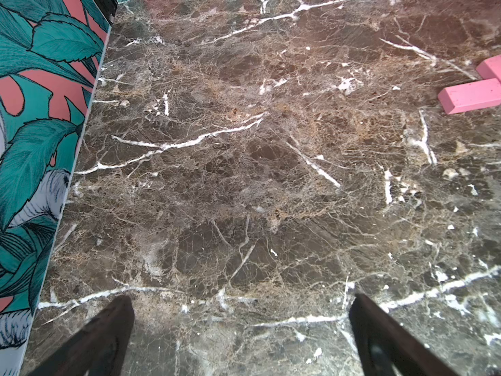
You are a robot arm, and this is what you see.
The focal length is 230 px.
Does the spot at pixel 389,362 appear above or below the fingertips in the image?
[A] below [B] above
[A]
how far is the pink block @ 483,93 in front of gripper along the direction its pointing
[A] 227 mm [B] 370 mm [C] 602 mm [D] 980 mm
[A]
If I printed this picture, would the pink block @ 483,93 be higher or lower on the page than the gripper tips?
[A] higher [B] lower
[A]
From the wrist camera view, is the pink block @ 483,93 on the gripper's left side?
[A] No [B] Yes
[A]
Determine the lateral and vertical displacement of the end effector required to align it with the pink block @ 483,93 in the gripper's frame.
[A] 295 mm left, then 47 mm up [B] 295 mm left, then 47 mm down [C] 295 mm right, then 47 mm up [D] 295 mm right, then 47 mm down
[C]
